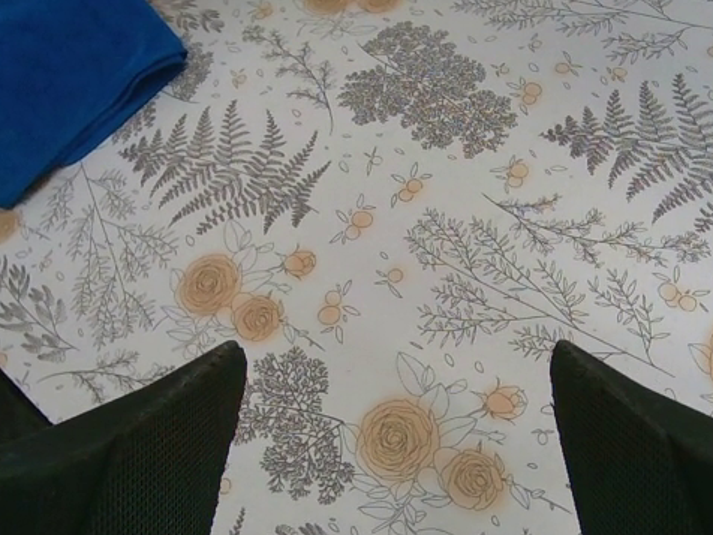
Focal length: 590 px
Of the pair the surface at (x=577, y=501) and the surface at (x=575, y=5), the one farther out is the surface at (x=575, y=5).
The distance from the camera to the surface at (x=661, y=367) is 27 centimetres.
Seen from the camera, the surface at (x=268, y=81) lies at a depth of 42 centimetres.
The surface at (x=208, y=50) has a depth from the camera of 45 centimetres.
